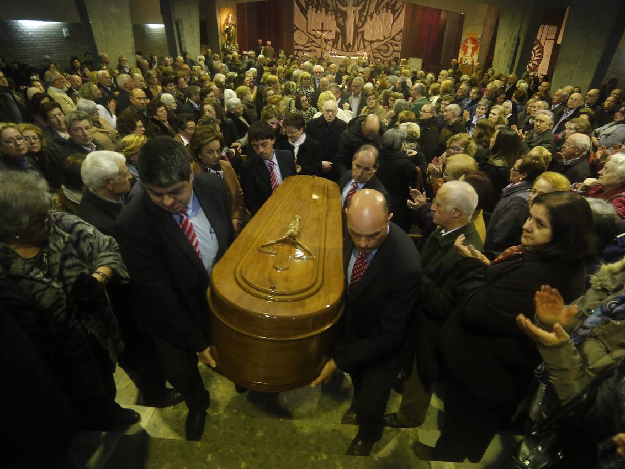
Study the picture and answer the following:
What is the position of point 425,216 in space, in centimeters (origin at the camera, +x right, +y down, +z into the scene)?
(113, -18, 341)

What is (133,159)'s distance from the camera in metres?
3.23

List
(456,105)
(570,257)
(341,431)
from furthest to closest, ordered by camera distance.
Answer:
1. (456,105)
2. (341,431)
3. (570,257)

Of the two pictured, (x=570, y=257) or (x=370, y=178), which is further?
(x=370, y=178)

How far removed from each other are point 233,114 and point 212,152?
3152mm

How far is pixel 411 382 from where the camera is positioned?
2.30 metres

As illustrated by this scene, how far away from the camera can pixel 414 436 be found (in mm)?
2347

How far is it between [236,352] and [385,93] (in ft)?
24.8

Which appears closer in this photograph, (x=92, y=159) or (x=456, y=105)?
(x=92, y=159)

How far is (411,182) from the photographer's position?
3950 millimetres

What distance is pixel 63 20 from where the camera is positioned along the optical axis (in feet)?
43.9

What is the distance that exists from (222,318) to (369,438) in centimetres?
123

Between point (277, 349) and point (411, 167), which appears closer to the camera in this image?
point (277, 349)

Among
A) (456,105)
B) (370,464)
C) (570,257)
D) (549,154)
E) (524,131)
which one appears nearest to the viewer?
(570,257)

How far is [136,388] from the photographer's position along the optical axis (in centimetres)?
280

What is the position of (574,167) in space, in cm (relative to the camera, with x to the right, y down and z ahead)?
(293, -75, 374)

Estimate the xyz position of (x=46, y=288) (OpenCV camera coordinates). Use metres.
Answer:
(-1.27, 0.26, 1.72)

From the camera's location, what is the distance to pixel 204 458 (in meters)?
1.95

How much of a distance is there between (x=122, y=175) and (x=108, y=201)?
20cm

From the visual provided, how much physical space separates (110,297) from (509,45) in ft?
58.9

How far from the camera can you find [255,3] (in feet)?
74.5

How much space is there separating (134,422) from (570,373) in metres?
2.56

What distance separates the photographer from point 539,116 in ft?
14.8
